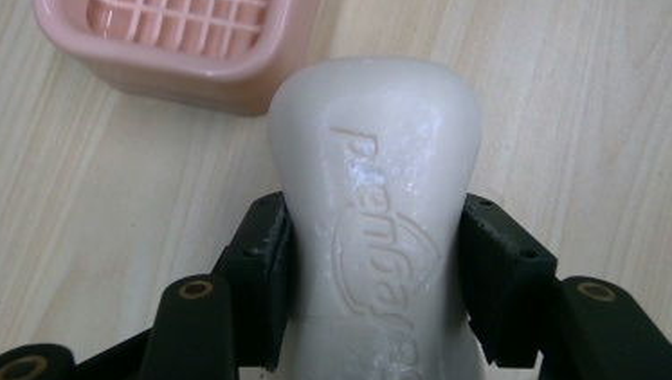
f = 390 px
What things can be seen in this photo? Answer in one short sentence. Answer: A white bar of soap, a pink dish and black gripper fingers are seen over a pale wood-grain surface.
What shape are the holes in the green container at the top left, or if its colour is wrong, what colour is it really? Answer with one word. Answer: Pink
Give me the range from the camera to the spot at pixel (445,26). Answer: Depth: 15.9 cm.
What's the distance from my viewpoint to the spot at pixel (499,195)? Answer: I'd estimate 15.1 cm.
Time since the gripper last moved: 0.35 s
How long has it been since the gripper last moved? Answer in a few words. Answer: 0.35 s
Roughly how far is the spot at pixel (336,67) from the white soap bar at (379,226) in the actual scene? Answer: They're about 3.6 cm apart.
Which is more close to camera, the spot at pixel (107,6) or the white soap bar at (379,226)? Answer: I'd say the white soap bar at (379,226).
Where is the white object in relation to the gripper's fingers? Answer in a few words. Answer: Between the two fingers
